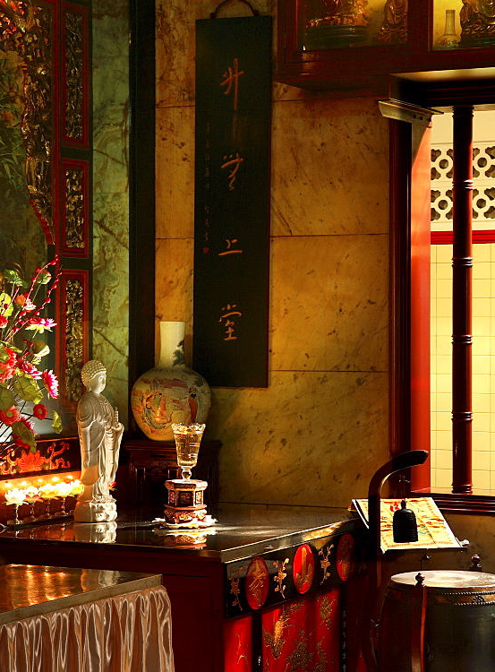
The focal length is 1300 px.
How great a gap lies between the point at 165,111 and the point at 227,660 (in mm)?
2805

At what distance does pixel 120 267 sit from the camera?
20.4 feet

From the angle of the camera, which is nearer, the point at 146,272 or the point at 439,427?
the point at 146,272

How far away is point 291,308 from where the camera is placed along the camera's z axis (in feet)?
19.7

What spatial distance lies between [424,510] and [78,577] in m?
1.96

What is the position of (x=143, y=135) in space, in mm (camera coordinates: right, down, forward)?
(-499, -962, 6282)

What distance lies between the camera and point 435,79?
18.2 ft

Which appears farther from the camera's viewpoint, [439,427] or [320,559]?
[439,427]

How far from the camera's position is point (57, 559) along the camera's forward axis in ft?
16.1

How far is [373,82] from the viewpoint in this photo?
18.0ft

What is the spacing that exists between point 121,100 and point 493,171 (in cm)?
254

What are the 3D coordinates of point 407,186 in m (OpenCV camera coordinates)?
(0.71, -0.66, 5.73)

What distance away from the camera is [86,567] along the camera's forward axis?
490 centimetres

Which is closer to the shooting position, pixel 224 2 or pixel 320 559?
pixel 320 559

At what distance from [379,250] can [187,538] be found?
1712mm

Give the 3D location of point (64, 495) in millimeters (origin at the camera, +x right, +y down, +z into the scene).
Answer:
(-786, 684, 5584)

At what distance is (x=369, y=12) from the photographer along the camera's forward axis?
5410mm

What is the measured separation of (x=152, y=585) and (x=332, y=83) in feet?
8.63

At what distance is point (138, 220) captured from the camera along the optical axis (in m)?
6.27

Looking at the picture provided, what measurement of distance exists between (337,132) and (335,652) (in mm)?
2320

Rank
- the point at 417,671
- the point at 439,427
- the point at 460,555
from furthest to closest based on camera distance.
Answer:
the point at 439,427, the point at 460,555, the point at 417,671

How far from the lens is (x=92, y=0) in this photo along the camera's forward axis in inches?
240

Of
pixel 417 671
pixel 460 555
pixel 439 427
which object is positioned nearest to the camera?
pixel 417 671
